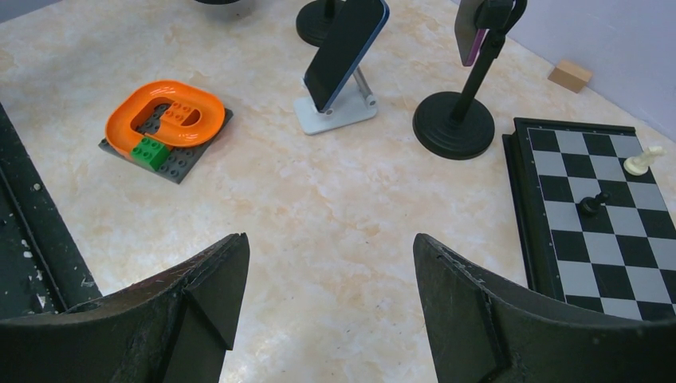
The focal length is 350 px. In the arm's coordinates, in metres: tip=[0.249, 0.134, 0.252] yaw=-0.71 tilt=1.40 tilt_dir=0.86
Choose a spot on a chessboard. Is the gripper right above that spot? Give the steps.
Chessboard: at (599, 258)
Where the gripper would land: (323, 331)
Offset right in the image ≈ 0.292 m
Offset up in the image ≈ 0.067 m
Image right, in the arm's axes = (cos(yaw), sin(yaw)) = (cos(-0.71), sin(-0.71)) = (0.758, -0.652)
Image up, in the arm's axes = (-sin(yaw), cos(yaw)) = (0.652, 0.758)
Move = offset right · image right + offset up · image up = 0.292 · (0.758, -0.652) + 0.067 · (0.652, 0.758) = (0.265, -0.140) m
Target = tip + move = (0.249, 0.134) + (0.265, -0.140) = (0.514, -0.006) m
Length of the move = √(0.265² + (-0.140)²) = 0.300 m
Lined up (within 0.02 m)? 0.300 ≥ 0.02, so no
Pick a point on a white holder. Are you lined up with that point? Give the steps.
White holder: at (353, 109)
Where the gripper would land: (323, 331)
Offset right in the image ≈ 0.036 m
Offset up in the image ≈ 0.293 m
Image right, in the arm's axes = (cos(yaw), sin(yaw)) = (cos(-0.71), sin(-0.71)) = (0.758, -0.652)
Image up, in the arm's axes = (-sin(yaw), cos(yaw)) = (0.652, 0.758)
Move = offset right · image right + offset up · image up = 0.036 · (0.758, -0.652) + 0.293 · (0.652, 0.758) = (0.218, 0.199) m
Target = tip + move = (0.249, 0.134) + (0.218, 0.199) = (0.467, 0.333) m
Length of the move = √(0.218² + 0.199²) = 0.295 m
Lined up (within 0.02 m)? 0.295 ≥ 0.02, so no
